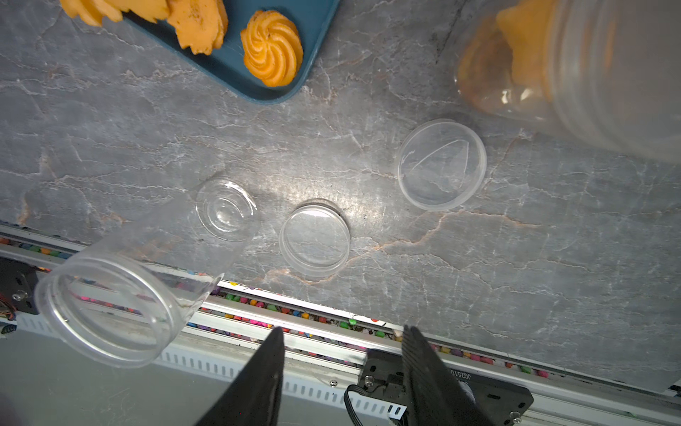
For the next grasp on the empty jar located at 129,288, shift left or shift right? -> Hmm, left.
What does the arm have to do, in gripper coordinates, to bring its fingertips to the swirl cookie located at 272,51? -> It's 47 millimeters to the left, 103 millimeters up and 120 millimeters forward in the gripper's frame.
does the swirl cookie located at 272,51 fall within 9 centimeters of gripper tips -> No.
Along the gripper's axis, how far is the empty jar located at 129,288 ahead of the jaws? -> It's 25 millimeters.
